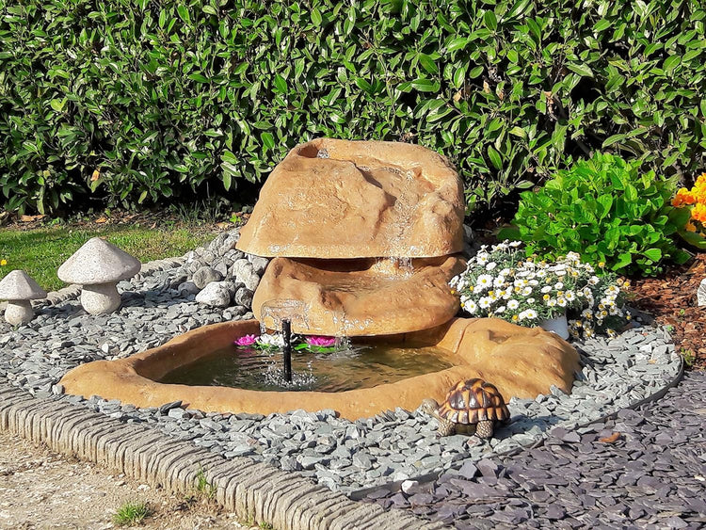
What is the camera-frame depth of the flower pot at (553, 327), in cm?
550.0
